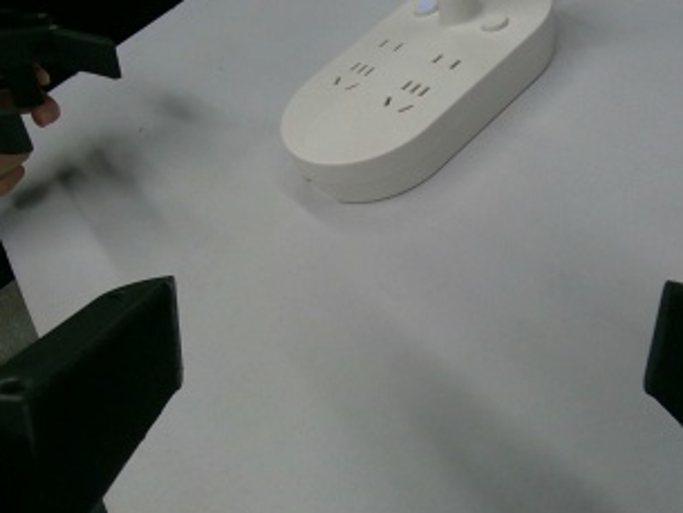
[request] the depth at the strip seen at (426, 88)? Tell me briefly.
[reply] Maybe 25.1 centimetres.
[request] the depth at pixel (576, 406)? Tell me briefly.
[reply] Maybe 16.8 centimetres.
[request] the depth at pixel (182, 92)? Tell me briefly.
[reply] Maybe 41.2 centimetres.
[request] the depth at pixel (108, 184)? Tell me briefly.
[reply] Maybe 36.7 centimetres.
